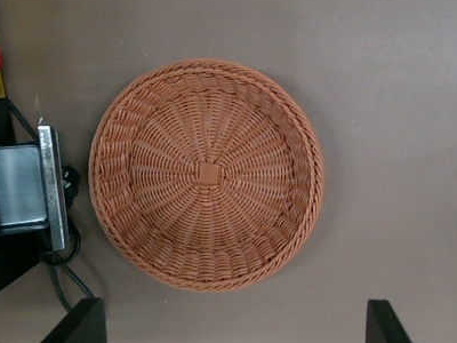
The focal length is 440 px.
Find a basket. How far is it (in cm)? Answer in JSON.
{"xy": [207, 162], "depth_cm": 58.4}
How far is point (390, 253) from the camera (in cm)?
61.9
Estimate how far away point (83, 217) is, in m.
0.61
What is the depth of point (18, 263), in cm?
56.5
